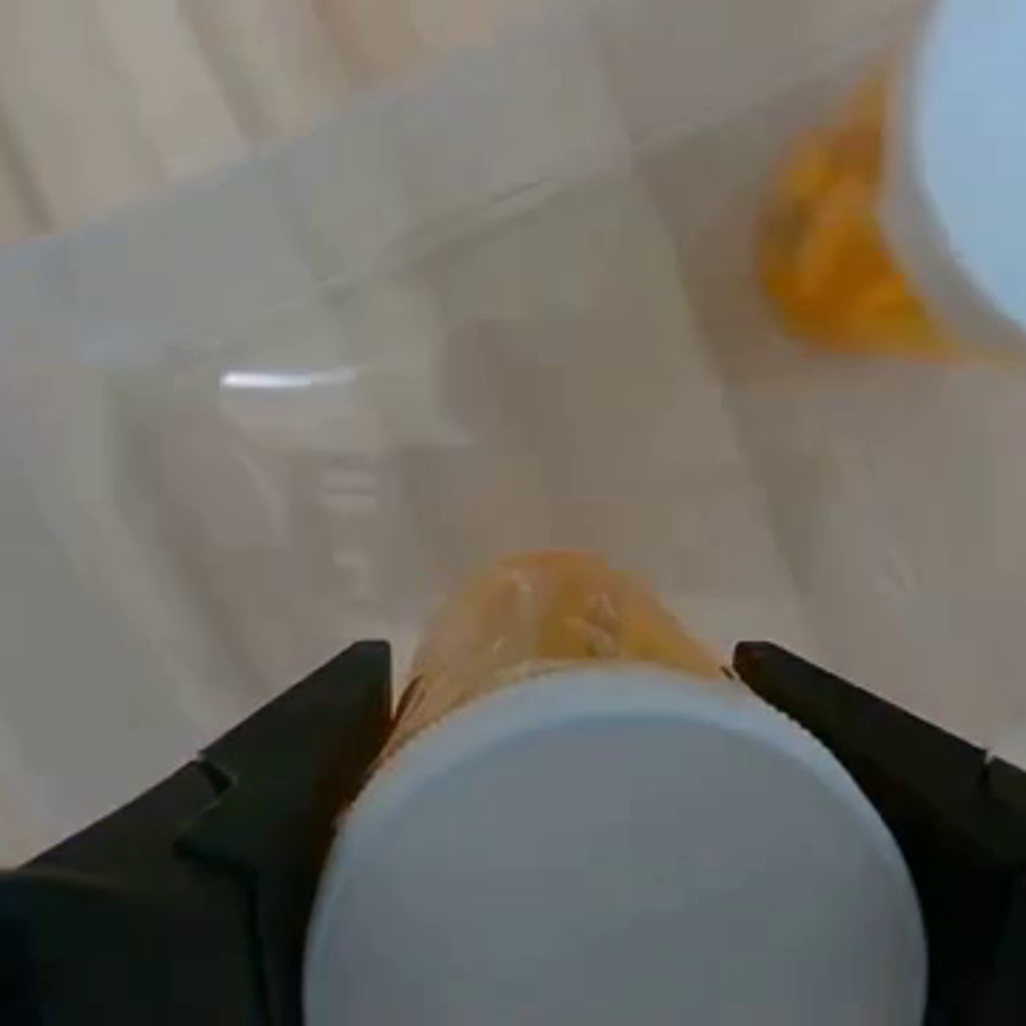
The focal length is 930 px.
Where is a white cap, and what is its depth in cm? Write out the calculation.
Location: (617, 859)
Edges: (334, 845), (893, 845)
Size in the image = 893 − 334 = 559 px
Actual size ≈ 3.9 cm
Depth = focal length × actual size ÷ size in the image = 930 × 3.9 ÷ 559 = 6.5 cm
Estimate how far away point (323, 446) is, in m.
0.164
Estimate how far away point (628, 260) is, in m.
0.156
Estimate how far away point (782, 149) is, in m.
0.153
